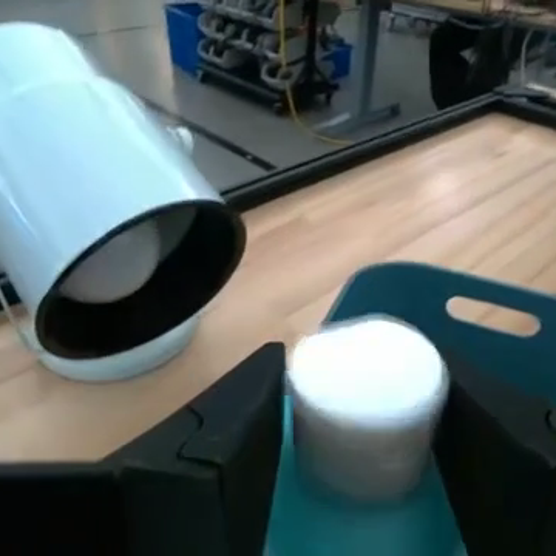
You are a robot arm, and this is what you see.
Query: Quick sanity check: is the cap at (366, 391) closer than 2 in to the end effector tips? Return a boolean.
Result: True
